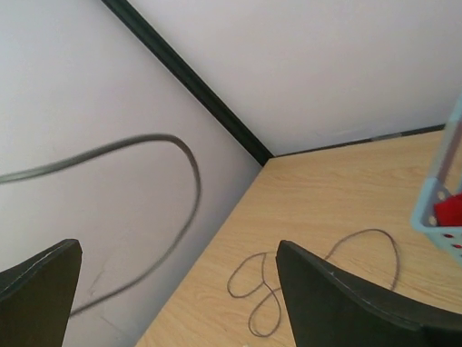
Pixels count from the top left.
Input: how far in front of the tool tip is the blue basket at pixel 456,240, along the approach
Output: ~8.5 cm.
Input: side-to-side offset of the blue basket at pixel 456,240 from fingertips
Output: 22.9 cm right.
